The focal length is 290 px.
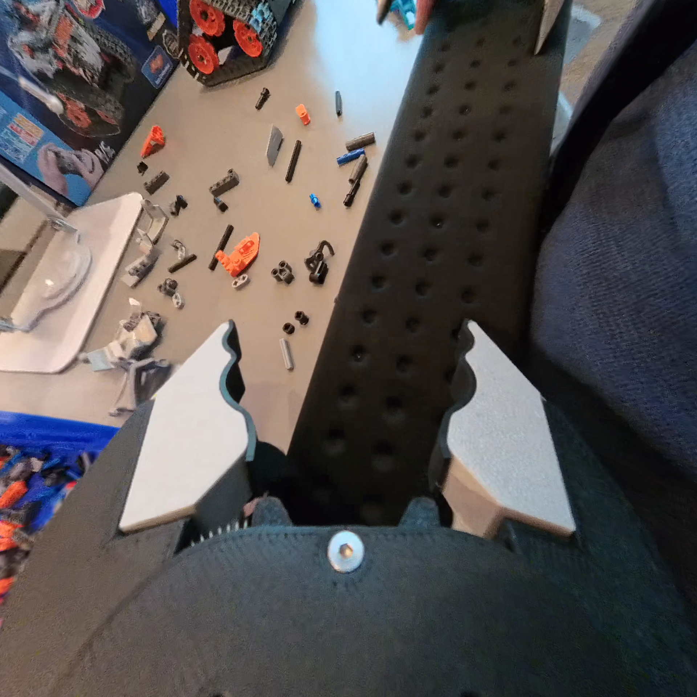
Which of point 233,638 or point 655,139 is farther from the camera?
point 655,139

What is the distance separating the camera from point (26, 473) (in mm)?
240

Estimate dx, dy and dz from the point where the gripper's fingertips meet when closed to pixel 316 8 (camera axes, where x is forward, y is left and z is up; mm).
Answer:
(207, 39, 401)

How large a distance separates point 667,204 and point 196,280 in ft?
0.949

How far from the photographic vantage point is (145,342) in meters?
0.246

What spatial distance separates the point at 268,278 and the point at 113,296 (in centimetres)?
19.2

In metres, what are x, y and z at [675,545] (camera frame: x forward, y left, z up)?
(0.087, -0.098, -0.059)

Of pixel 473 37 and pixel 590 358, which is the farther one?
pixel 473 37

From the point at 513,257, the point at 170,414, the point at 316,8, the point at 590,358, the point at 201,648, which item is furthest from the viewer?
the point at 316,8

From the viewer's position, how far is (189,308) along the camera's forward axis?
25.2 cm

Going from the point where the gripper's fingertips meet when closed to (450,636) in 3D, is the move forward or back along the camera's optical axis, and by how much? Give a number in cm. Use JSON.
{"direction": "back", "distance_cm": 11.1}

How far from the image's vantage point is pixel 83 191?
15.89 inches

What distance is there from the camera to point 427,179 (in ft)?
0.585

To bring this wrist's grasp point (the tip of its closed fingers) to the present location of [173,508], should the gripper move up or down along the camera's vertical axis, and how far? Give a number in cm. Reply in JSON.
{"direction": "down", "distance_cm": 4.8}

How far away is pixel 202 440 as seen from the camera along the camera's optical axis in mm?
73

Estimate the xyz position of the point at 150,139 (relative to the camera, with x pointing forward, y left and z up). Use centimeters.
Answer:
(37.1, 25.2, 26.5)

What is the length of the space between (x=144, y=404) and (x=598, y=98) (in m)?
0.202

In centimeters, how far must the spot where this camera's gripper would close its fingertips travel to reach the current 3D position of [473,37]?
23.4

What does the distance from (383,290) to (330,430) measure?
0.261 feet

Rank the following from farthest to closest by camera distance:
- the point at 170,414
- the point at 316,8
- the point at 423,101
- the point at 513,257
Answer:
the point at 316,8 → the point at 423,101 → the point at 513,257 → the point at 170,414

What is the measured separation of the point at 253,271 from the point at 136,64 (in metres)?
0.444

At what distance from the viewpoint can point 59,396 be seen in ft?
0.898

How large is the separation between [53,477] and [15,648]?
0.259 metres

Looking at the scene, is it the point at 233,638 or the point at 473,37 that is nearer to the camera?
the point at 233,638

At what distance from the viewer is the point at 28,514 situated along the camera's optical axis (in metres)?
0.222

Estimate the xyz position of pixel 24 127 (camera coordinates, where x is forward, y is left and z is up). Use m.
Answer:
(0.342, 0.379, 0.258)

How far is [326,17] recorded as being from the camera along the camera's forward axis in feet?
1.122
